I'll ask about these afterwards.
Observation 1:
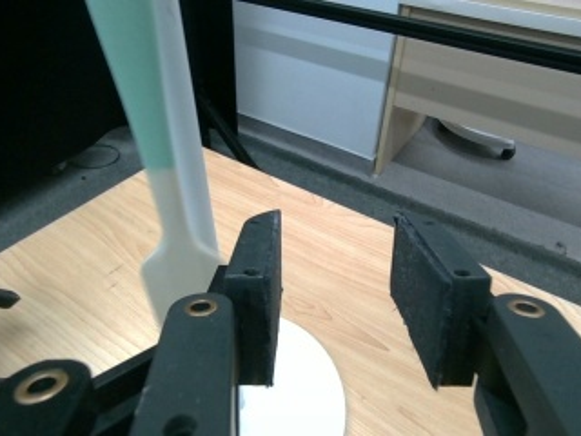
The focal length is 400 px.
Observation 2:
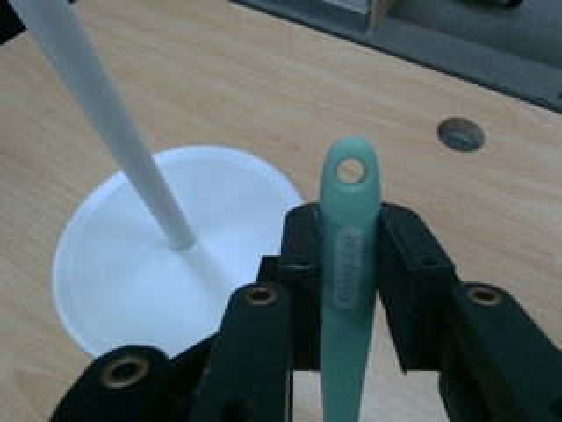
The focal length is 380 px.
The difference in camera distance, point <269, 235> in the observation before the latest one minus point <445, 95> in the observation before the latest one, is -124 centimetres.
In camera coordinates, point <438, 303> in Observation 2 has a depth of 7 centimetres.
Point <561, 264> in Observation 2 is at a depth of 30 centimetres.
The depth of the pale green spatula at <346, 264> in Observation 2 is 10 centimetres.
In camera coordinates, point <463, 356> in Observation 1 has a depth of 8 centimetres.
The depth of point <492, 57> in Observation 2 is 133 centimetres.
